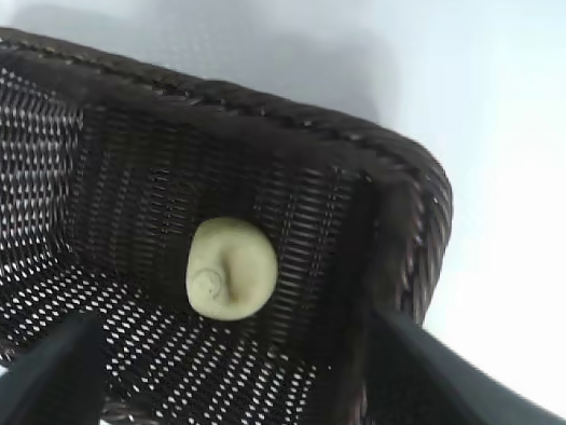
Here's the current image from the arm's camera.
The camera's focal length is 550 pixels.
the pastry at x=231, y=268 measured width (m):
0.057
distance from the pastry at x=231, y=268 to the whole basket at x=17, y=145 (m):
0.156
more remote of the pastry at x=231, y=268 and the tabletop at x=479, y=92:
pastry
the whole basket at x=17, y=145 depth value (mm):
352
